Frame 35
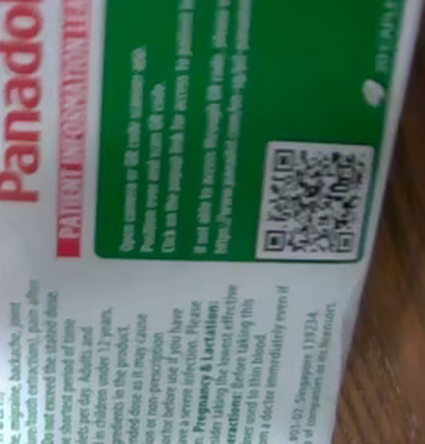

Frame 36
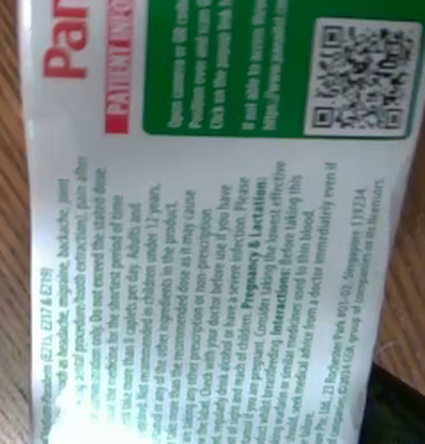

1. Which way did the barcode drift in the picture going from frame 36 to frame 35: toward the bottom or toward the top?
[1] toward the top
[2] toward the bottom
2
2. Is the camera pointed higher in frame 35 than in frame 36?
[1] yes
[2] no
1
